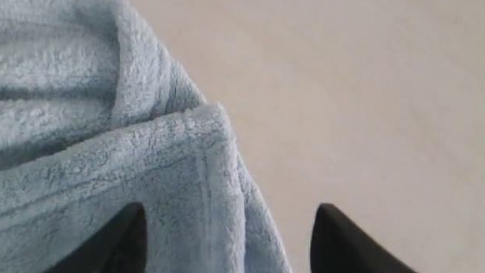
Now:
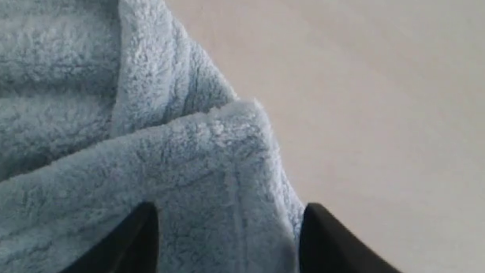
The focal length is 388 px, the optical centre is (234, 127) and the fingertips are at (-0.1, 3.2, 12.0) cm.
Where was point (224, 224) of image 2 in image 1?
[195, 196]
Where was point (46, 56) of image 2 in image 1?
[64, 69]
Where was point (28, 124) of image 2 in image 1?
[50, 119]
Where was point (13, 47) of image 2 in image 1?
[40, 62]
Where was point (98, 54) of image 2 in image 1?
[102, 68]
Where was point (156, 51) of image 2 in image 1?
[145, 66]
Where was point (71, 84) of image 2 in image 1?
[80, 90]
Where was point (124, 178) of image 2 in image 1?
[121, 159]
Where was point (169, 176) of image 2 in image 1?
[154, 159]
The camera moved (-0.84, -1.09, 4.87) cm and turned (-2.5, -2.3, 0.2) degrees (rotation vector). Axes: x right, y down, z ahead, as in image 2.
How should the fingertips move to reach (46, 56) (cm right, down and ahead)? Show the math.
Match in image 1: (64, 69)
Lens distortion: small
With the camera's turn undone = (64, 69) rotated by (2.5, 2.3, -0.2) degrees = (81, 53)
Parallax in x = 81 - 46 = 35 px
Pixels from centre = 81 - 234 = -153 px
Depth = (focal length · move right - pixels from centre · move ahead) / parallax = (388 · (-0.84) - (-153) · 4.87) / 35 = (-325.92 - (-745.11)) / 35 = 419.19 / 35 = 12.0 cm
Right of the camera = (x - centre x) · depth / focal length = (46 - 234) · 12.0 / 388 = -5.8 cm
Down from the camera = (y - centre y) · depth / focal length = (56 - 127) · 12.0 / 388 = -2.2 cm
Offset = (right, down, depth) - fingertips = (-5.8, -2.2, 12.0) - (-0.1, 3.2, 12.0) = (-5.7, -5.4, 0.0) cm
Between the fingers? no
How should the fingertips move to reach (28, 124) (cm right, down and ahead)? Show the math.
Match in image 1: (50, 119)
Lens distortion: small
With the camera's turn undone = (50, 119) rotated by (2.5, 2.3, -0.2) degrees = (68, 103)
Parallax in x = 68 - 28 = 40 px
Pixels from centre = 68 - 234 = -166 px
Depth = (focal length · move right - pixels from centre · move ahead) / parallax = (388 · (-0.84) - (-166) · 4.87) / 40 = (-325.92 - (-808.42)) / 40 = 482.5 / 40 = 12.1 cm
Right of the camera = (x - centre x) · depth / focal length = (28 - 234) · 12.1 / 388 = -6.4 cm
Down from the camera = (y - centre y) · depth / focal length = (124 - 127) · 12.1 / 388 = -0.1 cm
Offset = (right, down, depth) - fingertips = (-6.4, -0.1, 12.1) - (-0.1, 3.2, 12.0) = (-6.3, -3.3, 0.1) cm
Between the fingers? no
